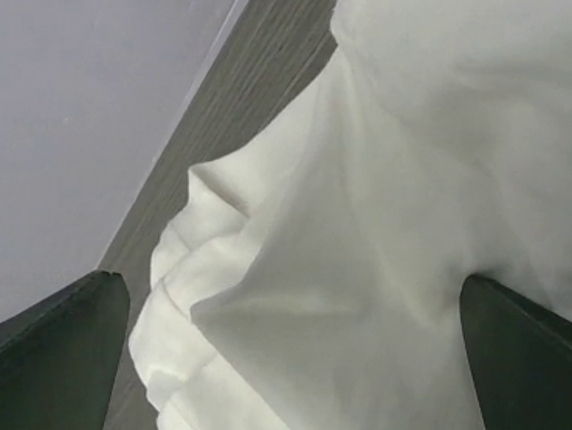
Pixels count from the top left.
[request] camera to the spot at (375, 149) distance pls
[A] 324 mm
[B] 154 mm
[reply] B
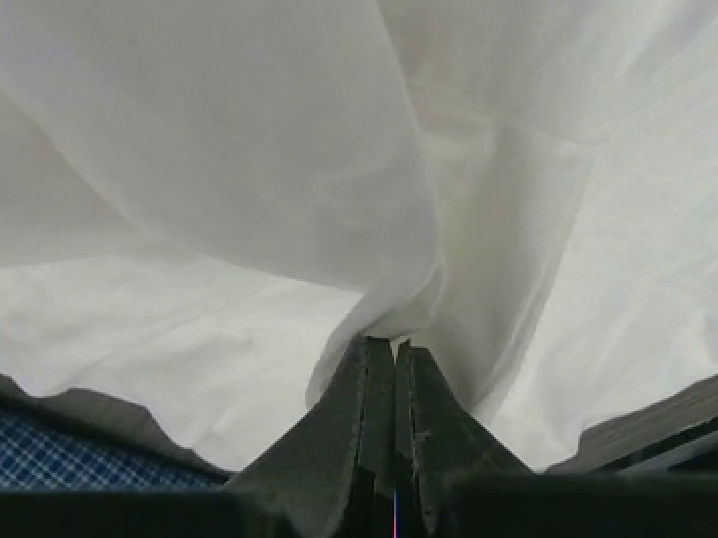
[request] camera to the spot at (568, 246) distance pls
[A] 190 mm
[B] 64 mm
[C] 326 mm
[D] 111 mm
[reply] A
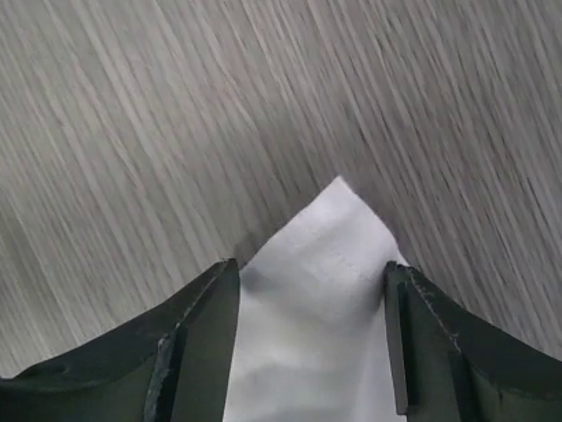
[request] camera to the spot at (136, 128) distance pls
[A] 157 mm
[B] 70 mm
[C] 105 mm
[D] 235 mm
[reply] A
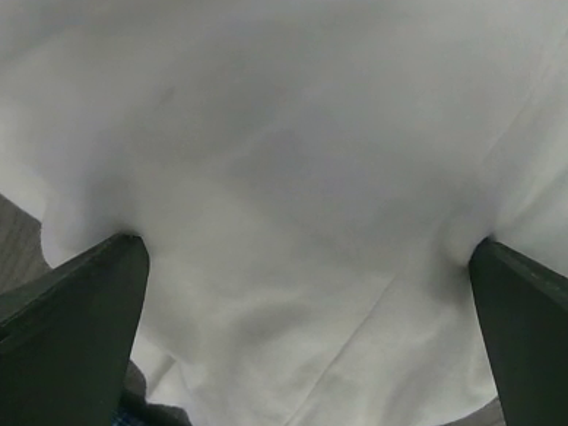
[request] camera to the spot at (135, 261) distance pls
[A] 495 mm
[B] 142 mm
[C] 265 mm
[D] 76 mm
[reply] B
